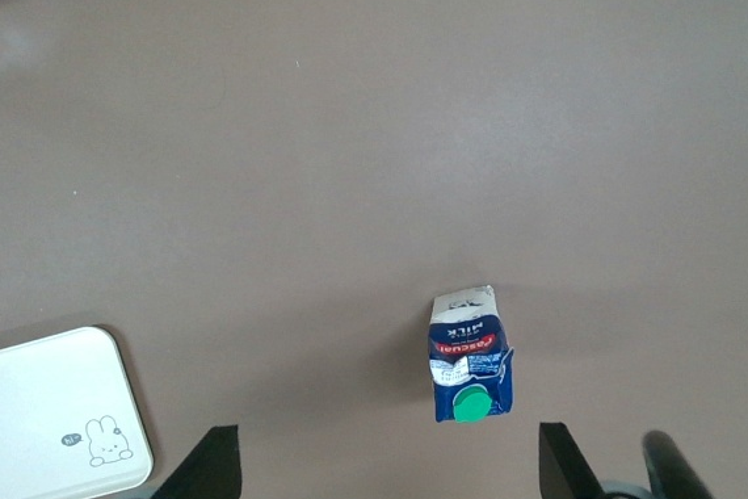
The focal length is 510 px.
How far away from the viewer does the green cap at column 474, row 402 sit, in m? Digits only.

0.437

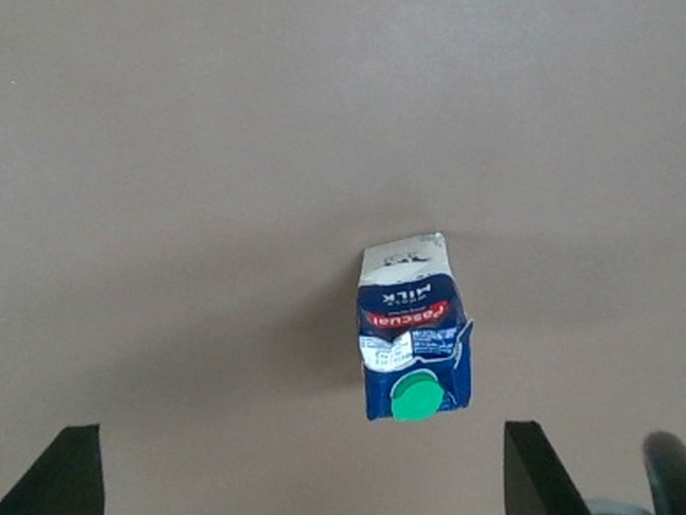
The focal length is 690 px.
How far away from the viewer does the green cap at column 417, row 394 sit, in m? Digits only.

0.430

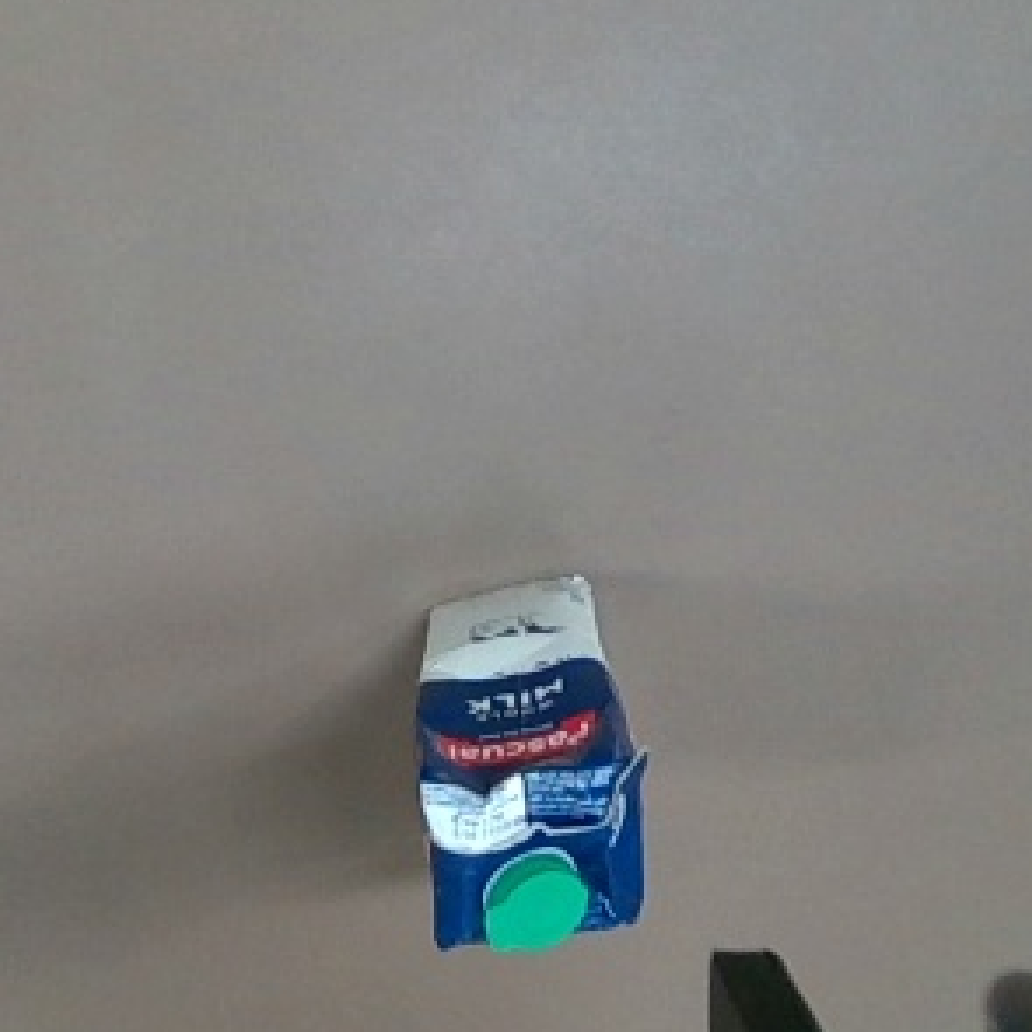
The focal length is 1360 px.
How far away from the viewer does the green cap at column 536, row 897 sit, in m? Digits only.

0.429

